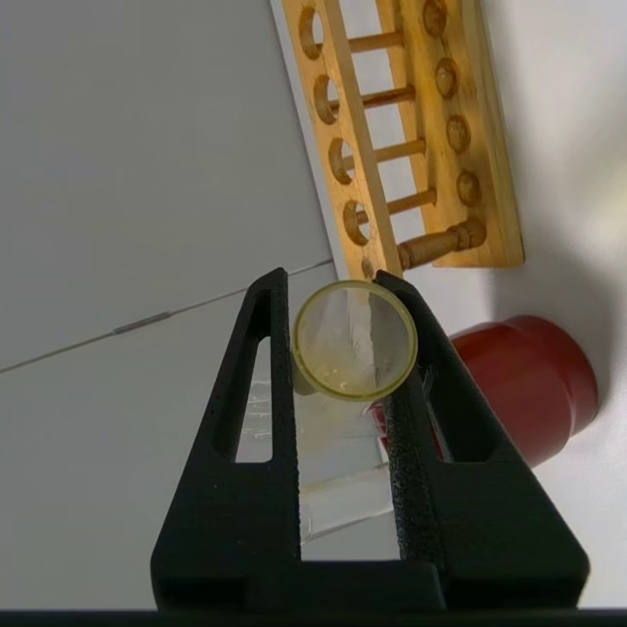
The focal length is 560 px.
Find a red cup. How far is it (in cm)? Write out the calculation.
Pixel: (528, 364)
Opposite edges: (501, 322), (571, 435)
Size in the image = √((571 − 501)² + (435 − 322)²) = 133 px
Actual size ≈ 6.4 cm
Distance from the camera = focal length × actual size / size in the image = 560 × 6.4 / 133 = 26.9 cm
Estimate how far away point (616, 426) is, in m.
0.280
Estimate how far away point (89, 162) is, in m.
0.411
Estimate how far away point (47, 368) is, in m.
0.415
